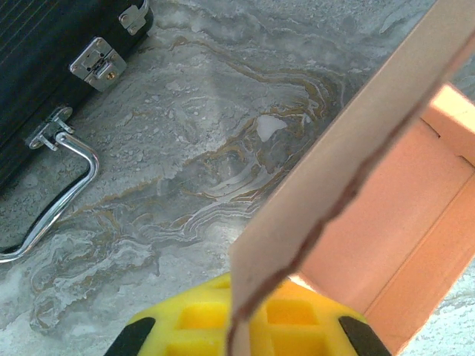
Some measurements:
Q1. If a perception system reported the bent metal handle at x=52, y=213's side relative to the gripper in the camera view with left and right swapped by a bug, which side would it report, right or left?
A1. right

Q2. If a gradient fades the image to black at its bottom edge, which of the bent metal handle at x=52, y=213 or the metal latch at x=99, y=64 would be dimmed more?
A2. the bent metal handle

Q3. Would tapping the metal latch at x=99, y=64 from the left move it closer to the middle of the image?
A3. yes

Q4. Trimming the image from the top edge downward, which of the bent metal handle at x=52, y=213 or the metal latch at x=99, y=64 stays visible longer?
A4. the bent metal handle

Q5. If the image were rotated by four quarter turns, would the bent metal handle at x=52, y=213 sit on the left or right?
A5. left

